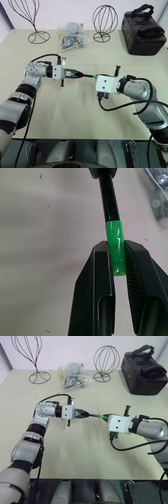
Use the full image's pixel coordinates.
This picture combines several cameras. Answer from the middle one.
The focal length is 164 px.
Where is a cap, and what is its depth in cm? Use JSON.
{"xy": [116, 246], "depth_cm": 9.6}
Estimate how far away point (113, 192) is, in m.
0.117
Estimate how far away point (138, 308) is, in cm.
6.3
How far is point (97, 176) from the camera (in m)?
0.134
